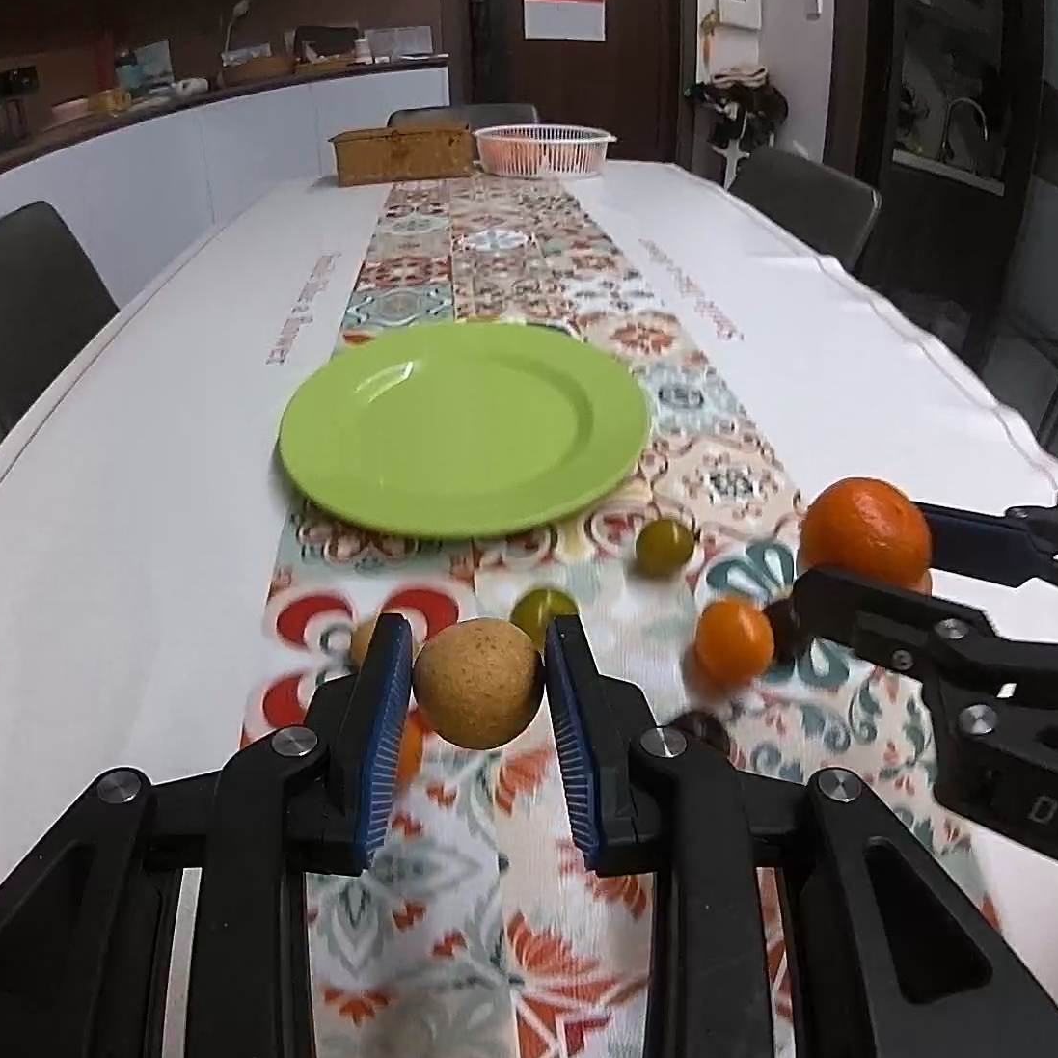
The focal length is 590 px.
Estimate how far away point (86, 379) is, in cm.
46.3
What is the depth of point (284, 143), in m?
1.702
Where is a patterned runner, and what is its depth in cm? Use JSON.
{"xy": [475, 950], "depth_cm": 14.7}
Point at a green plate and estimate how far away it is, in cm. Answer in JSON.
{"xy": [448, 428], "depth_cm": 35.5}
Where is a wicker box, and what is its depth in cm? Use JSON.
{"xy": [385, 153], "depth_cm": 94.7}
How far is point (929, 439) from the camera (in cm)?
34.2
